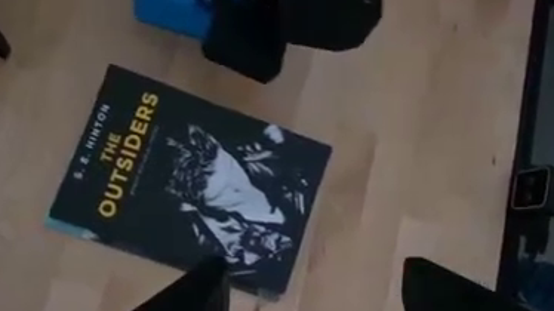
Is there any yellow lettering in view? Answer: Yes, there is.
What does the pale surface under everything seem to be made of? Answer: Light-coloured wood
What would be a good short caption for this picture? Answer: A paperback novel on a wooden surface
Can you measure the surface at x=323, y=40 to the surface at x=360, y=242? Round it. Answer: 9 inches
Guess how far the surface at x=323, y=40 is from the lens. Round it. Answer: 12 inches
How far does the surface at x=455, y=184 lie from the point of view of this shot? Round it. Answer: 20 inches
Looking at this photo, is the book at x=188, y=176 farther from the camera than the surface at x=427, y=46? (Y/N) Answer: N
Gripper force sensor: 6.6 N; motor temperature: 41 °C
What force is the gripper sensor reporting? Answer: The gripper force sensor reads 6.6 N.
